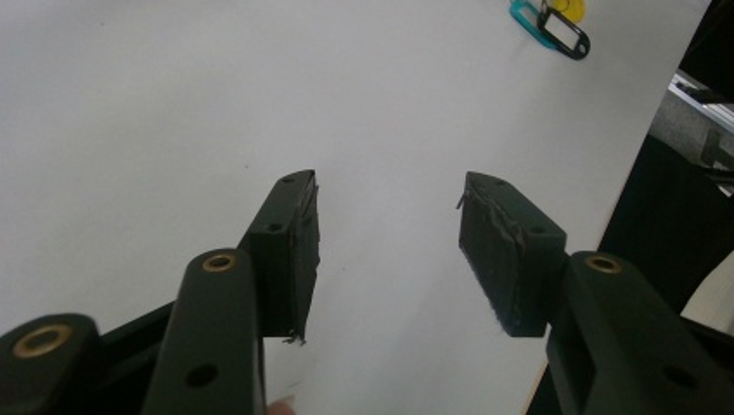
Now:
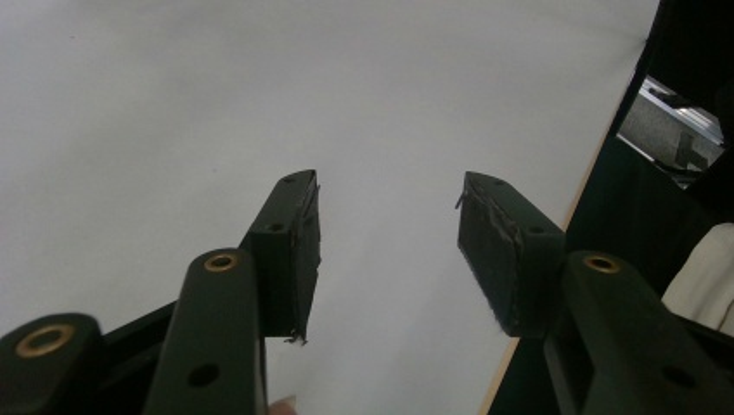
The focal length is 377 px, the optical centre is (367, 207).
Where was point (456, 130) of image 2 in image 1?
[492, 127]
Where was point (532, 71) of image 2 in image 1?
[571, 66]
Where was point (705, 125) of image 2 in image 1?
[733, 121]
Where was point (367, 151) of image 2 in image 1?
[402, 148]
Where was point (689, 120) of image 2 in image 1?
[718, 116]
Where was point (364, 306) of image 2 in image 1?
[398, 311]
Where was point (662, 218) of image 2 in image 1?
[698, 222]
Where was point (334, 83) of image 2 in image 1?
[368, 76]
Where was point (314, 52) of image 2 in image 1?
[346, 43]
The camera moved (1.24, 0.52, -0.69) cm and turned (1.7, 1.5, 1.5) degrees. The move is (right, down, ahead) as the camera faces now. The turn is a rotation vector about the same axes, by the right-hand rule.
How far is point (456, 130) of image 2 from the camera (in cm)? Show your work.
Same point in image 1: (492, 127)
Lens distortion: small
With the camera's turn undone = (492, 127) rotated by (-1.7, -1.5, -1.5) degrees = (478, 136)
Parallax in x = 478 - 456 = 22 px
Pixels from centre = 478 - 367 = 111 px
Depth = (focal length * move right - pixels from centre * move ahead) / parallax = (377 * 1.24 - 111 * (-0.69)) / 22 = (467.48 - (-76.59)) / 22 = 544.07 / 22 = 24.7 cm
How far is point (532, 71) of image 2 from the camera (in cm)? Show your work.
Same point in image 1: (571, 66)
Lens distortion: small
With the camera's turn undone = (571, 66) rotated by (-1.7, -1.5, -1.5) degrees = (553, 75)
Parallax in x = 553 - 532 = 21 px
Pixels from centre = 553 - 367 = 186 px
Depth = (focal length * move right - pixels from centre * move ahead) / parallax = (377 * 1.24 - 186 * (-0.69)) / 21 = (467.48 - (-128.34)) / 21 = 595.82 / 21 = 28.4 cm
